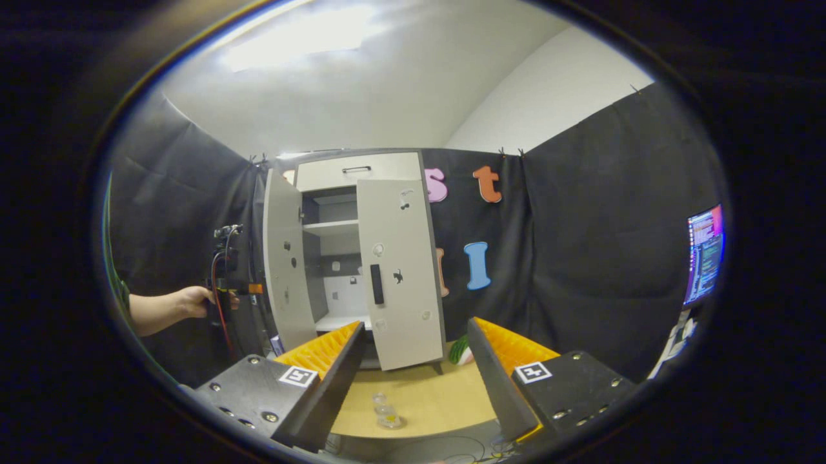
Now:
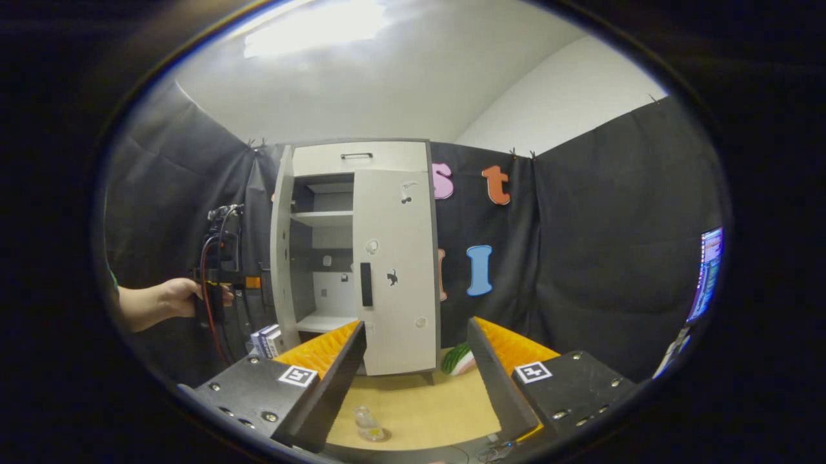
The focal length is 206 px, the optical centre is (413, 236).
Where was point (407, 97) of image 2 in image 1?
[396, 103]
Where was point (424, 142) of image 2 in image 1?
[417, 152]
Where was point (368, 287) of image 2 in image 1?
[378, 286]
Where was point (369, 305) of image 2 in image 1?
[381, 303]
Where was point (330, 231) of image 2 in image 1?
[337, 239]
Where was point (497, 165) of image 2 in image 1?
[487, 166]
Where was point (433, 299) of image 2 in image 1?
[435, 295]
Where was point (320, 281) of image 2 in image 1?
[330, 285]
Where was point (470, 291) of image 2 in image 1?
[470, 286]
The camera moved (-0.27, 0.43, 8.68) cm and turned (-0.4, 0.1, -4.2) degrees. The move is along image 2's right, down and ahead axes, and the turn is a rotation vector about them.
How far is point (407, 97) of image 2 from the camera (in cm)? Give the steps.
In image 1: (396, 103)
Lens distortion: too large to triangulate
Depth ≈ 183.3 cm
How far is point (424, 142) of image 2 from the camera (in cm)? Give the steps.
In image 1: (417, 152)
Lens distortion: too large to triangulate
Depth ≈ 73.5 cm
